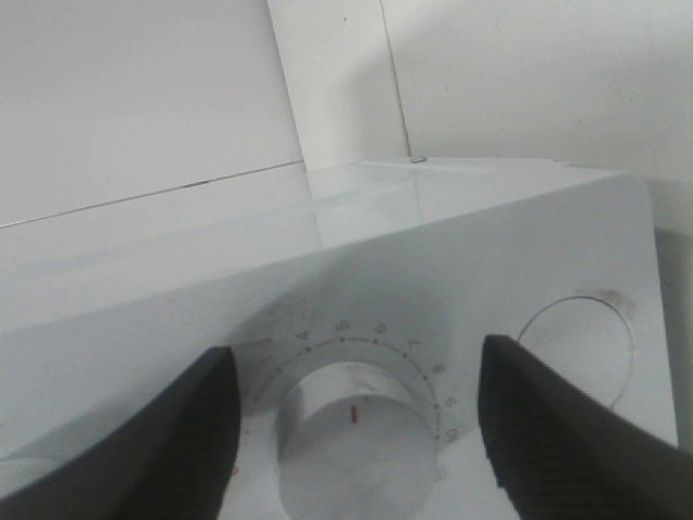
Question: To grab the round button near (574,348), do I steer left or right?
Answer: right

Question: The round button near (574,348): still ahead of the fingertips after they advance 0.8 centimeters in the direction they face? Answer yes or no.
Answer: yes

